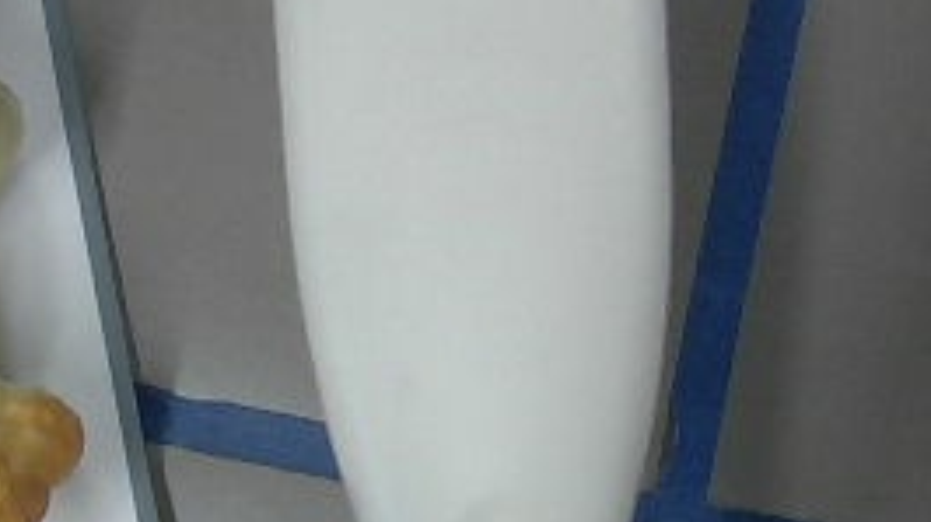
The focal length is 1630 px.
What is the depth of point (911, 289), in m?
0.275
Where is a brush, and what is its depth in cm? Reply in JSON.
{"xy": [460, 208], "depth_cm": 16.0}
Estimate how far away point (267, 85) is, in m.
0.276
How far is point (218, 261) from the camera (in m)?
0.276
